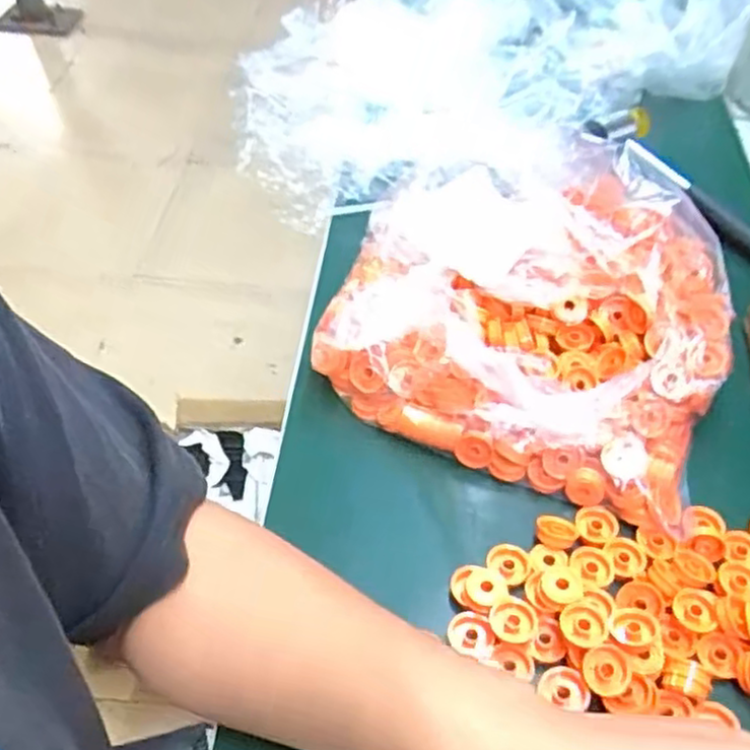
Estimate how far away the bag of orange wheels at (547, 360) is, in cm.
49.7
